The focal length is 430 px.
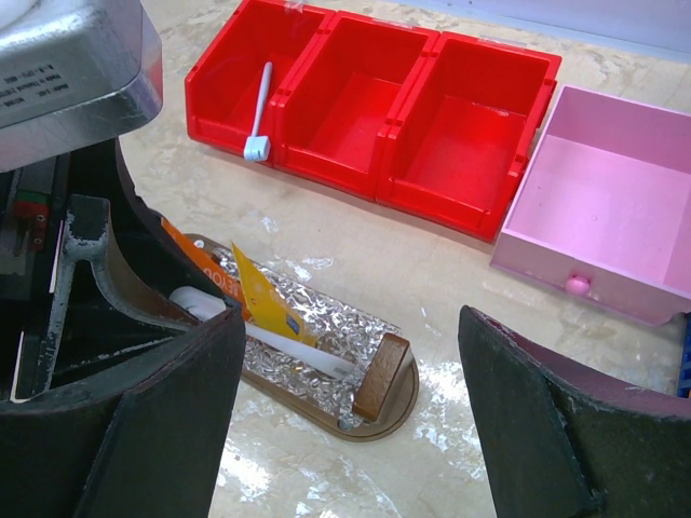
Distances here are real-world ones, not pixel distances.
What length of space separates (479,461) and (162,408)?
329mm

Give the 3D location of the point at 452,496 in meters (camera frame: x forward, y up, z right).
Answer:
(0.343, -0.189, 0.081)

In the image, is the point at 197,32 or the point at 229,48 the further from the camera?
the point at 197,32

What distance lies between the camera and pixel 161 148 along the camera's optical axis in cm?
53.2

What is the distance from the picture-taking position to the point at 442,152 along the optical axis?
18.28 inches

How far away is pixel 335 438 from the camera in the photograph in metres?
0.37

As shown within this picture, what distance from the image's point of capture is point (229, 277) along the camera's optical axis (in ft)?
1.04

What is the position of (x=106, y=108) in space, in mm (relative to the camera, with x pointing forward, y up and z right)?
(90, 34, -53)

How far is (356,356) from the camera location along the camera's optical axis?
0.30 metres

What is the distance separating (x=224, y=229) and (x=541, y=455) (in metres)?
0.44

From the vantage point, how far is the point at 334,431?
36.5 centimetres

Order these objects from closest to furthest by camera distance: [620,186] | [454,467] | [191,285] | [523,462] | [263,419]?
[523,462], [191,285], [454,467], [263,419], [620,186]

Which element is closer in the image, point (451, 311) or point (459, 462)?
point (459, 462)

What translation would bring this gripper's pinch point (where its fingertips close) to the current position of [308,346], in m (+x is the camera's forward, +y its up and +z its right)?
(0.152, -0.040, -0.031)

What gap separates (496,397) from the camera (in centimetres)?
10.9

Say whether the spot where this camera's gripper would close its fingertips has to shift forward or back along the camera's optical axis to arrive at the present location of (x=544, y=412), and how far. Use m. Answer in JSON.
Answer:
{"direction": "back", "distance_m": 0.068}

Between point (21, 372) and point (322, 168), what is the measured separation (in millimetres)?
332

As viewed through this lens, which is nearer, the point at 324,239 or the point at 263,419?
the point at 263,419

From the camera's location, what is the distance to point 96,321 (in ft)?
0.54

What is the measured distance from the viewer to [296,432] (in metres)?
0.38

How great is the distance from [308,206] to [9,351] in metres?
0.34

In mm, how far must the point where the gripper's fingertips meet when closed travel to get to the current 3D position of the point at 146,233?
98

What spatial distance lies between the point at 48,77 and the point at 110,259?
0.197ft

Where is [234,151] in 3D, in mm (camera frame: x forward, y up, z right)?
(481, 129, -135)

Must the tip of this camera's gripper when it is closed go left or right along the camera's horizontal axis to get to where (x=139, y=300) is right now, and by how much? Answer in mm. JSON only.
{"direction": "left", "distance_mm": 77}

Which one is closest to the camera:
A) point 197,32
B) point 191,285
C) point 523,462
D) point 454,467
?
point 523,462

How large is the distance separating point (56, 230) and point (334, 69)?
427 mm
